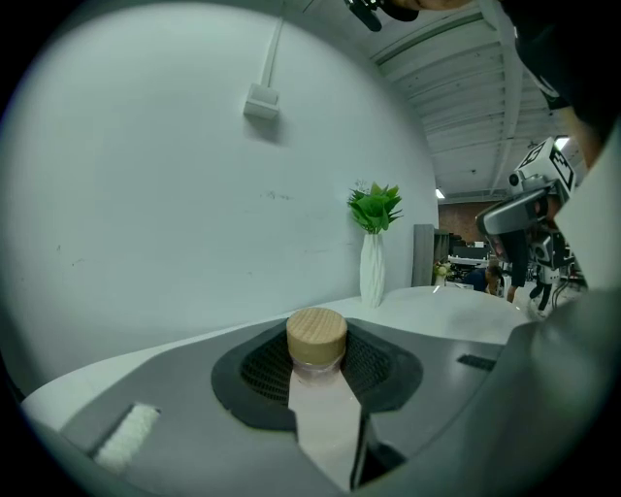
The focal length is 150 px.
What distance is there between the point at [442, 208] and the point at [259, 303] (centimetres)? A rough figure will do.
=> 551
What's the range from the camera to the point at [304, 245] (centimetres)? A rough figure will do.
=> 40
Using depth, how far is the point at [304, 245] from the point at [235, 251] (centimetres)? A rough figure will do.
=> 18
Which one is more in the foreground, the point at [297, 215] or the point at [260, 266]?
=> point at [260, 266]
